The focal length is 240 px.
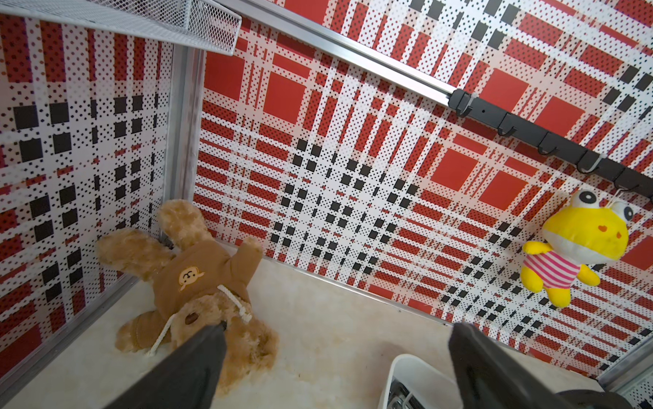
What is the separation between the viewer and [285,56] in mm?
427

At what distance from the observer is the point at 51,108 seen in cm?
27.3

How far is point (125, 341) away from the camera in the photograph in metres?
0.35

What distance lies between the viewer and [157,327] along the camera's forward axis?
36.0cm

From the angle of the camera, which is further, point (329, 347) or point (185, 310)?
point (329, 347)

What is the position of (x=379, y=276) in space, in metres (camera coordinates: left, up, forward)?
(-0.140, -0.176, 0.647)

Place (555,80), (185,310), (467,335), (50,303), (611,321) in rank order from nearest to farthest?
1. (467,335)
2. (185,310)
3. (50,303)
4. (555,80)
5. (611,321)

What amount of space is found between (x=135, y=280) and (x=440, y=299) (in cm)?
69.2

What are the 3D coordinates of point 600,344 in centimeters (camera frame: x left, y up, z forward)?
(-73.8, -35.1, 63.9)

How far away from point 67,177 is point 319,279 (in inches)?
18.40

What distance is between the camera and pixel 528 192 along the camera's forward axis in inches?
19.70

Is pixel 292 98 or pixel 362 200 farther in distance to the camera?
pixel 362 200

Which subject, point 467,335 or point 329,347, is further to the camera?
point 329,347

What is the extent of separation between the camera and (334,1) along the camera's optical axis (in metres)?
0.38

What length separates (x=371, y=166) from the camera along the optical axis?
0.51 meters

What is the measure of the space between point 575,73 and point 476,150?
0.18 metres

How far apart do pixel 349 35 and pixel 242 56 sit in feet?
0.62

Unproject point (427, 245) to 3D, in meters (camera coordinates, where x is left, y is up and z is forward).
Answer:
(-0.245, -0.092, 0.589)

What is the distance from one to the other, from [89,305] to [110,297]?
0.05 m

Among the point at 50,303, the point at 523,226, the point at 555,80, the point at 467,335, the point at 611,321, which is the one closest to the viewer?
the point at 467,335

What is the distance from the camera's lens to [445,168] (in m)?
0.50

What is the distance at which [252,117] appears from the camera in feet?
1.60

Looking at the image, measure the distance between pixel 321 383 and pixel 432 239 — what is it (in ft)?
1.21
